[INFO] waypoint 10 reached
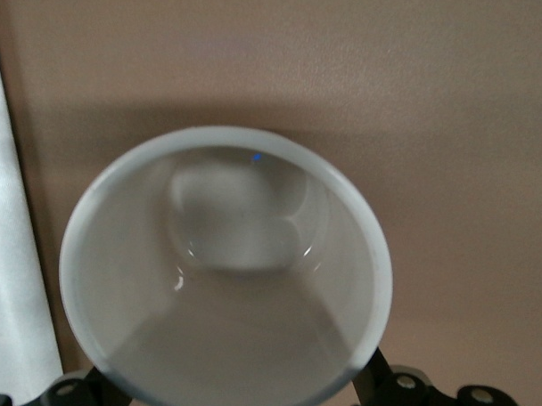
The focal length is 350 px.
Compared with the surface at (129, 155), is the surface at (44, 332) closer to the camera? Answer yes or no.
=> No.
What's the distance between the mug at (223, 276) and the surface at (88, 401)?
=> Approximately 3.8 inches.
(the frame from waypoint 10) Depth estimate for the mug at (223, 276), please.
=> Approximately 7.4 inches.
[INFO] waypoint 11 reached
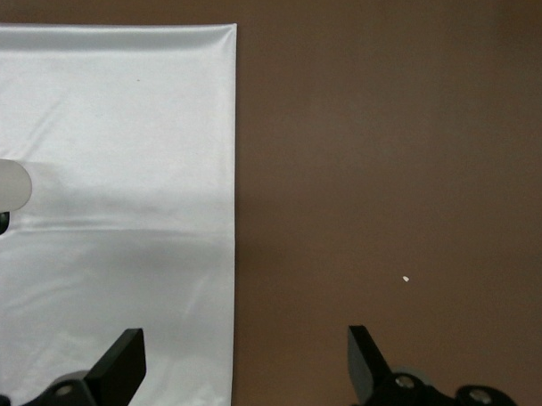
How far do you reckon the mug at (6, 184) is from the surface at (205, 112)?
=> Approximately 12.6 inches.
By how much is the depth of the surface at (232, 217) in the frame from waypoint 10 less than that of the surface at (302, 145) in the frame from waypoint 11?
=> 15.0 inches.
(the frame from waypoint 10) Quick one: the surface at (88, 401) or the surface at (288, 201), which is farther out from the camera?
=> The surface at (288, 201).
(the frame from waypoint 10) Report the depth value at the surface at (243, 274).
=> Approximately 7.4 inches.
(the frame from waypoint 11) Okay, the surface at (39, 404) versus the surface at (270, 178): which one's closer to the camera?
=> The surface at (39, 404).
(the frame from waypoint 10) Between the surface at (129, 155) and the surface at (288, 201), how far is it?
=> Approximately 3.8 inches.
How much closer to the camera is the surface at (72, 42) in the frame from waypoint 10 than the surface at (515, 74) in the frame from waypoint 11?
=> 15.0 inches.
